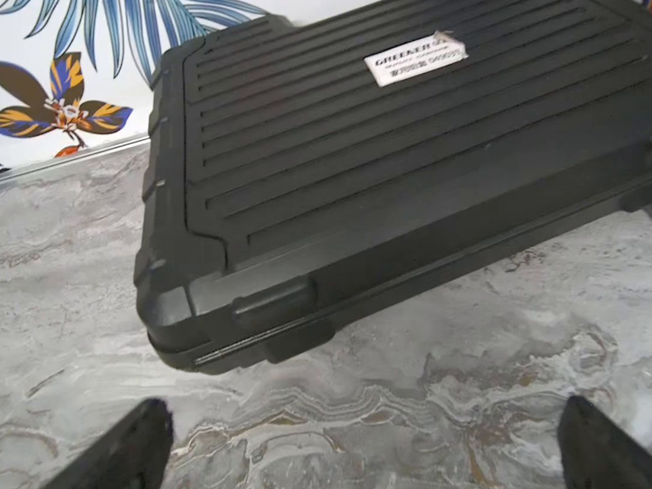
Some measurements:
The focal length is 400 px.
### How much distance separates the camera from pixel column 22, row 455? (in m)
0.264 metres

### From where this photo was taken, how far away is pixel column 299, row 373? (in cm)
24.6 centimetres

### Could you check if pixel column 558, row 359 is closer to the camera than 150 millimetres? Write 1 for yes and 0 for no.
0

